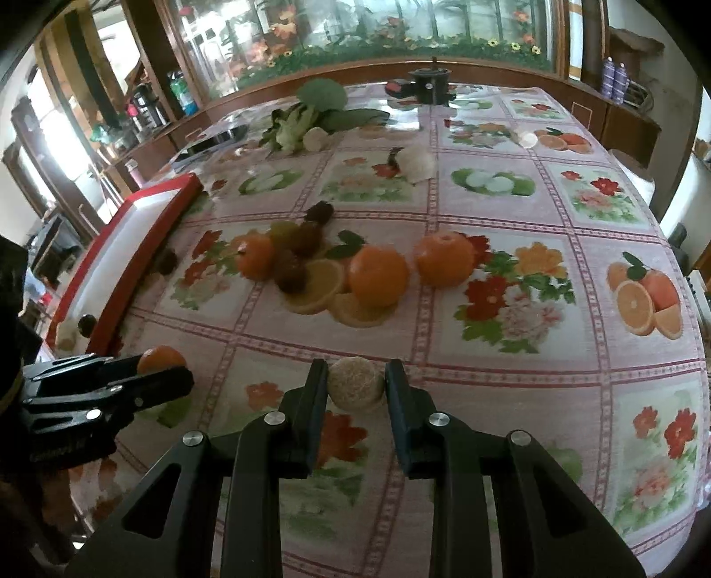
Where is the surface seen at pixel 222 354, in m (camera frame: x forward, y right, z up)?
(0.169, -0.090, -0.040)

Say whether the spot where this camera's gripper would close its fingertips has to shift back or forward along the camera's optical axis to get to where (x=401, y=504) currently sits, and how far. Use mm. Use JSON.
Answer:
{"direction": "back", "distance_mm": 26}

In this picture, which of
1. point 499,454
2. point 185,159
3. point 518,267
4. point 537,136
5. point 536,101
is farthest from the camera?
point 185,159

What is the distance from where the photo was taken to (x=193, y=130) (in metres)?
1.110

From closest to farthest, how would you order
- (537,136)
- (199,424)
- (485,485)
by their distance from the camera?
1. (485,485)
2. (199,424)
3. (537,136)

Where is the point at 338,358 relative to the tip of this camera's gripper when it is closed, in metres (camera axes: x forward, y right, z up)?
(0.026, -0.010, 0.001)

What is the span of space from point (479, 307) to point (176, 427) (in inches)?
8.48

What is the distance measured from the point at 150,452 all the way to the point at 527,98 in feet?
2.275

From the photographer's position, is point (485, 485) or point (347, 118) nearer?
point (485, 485)

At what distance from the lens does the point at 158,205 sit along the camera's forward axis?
334 mm

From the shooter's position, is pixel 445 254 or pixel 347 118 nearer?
pixel 445 254

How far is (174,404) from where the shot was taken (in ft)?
0.500

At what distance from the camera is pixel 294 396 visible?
0.094m

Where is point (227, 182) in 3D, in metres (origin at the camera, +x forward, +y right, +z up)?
(0.313, -0.168, 0.152)

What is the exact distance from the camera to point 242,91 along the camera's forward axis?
0.998 meters

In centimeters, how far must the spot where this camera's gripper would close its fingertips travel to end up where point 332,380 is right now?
2.1

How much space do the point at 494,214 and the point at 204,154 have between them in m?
0.500

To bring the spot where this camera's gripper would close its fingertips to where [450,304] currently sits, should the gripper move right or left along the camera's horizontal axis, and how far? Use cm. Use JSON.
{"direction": "right", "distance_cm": 5.8}

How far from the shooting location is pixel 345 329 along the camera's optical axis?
0.540 feet

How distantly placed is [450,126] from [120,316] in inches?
17.89

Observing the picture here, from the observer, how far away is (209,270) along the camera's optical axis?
0.219m

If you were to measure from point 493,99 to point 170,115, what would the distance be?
1649 mm

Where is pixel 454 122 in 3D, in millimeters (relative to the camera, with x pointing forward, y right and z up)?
(305, 140, 242)

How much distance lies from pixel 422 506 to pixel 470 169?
277 mm

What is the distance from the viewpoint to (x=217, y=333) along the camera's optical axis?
0.589 feet

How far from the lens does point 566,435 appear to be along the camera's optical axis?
9.8cm

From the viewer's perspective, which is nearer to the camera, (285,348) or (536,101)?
(285,348)
